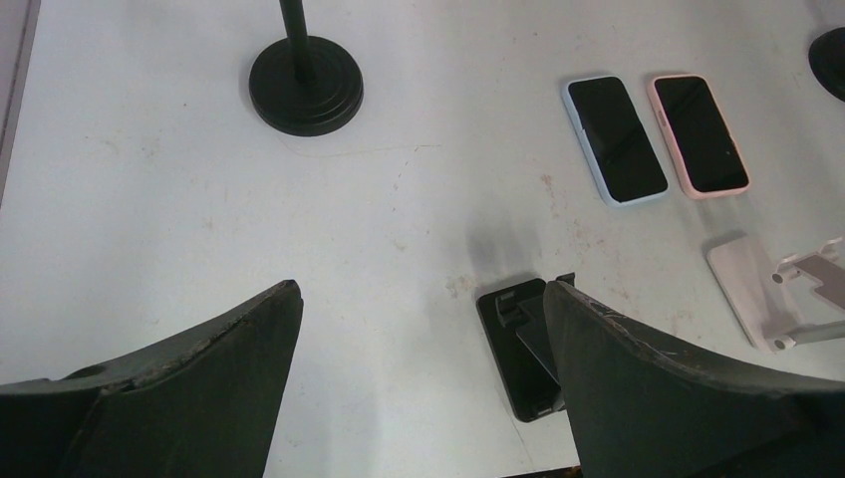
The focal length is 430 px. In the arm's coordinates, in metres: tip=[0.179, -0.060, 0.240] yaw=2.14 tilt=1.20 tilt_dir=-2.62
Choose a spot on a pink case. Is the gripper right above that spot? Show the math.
Pink case: pixel (694, 193)
Where the gripper would land: (391, 344)
Offset right in the image ≈ 0.317 m
Offset up in the image ≈ 0.156 m
Image right, in the arm's axes = (cos(yaw), sin(yaw)) = (cos(2.14), sin(2.14)) = (-0.539, 0.842)
Image up, in the arm's axes = (-sin(yaw), cos(yaw)) = (-0.842, -0.539)
Move = offset right × image right + offset up × image up = 0.317 × (-0.539, 0.842) + 0.156 × (-0.842, -0.539) = (-0.302, 0.183) m
New position = tip + move = (0.179, -0.060) + (-0.302, 0.183) = (-0.123, 0.123) m
Distance to move = √((-0.302)² + 0.183²) = 0.353 m
Lined up (within 0.02 m)? 0.353 ≥ 0.02, so no
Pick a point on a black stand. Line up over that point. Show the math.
Black stand: pixel (306, 82)
Where the gripper would land: (391, 344)
Offset right in the image ≈ -0.089 m
Offset up in the image ≈ 0.250 m
Image right, in the arm's axes = (cos(yaw), sin(yaw)) = (cos(2.14), sin(2.14)) = (-0.539, 0.842)
Image up, in the arm's axes = (-sin(yaw), cos(yaw)) = (-0.842, -0.539)
Move = offset right × image right + offset up × image up = -0.089 × (-0.539, 0.842) + 0.250 × (-0.842, -0.539) = (-0.163, -0.210) m
New position = tip + move = (0.179, -0.060) + (-0.163, -0.210) = (0.016, -0.270) m
Distance to move = √((-0.163)² + (-0.210)²) = 0.266 m
Already lined up (within 0.02 m)? 0.266 ≥ 0.02, so no
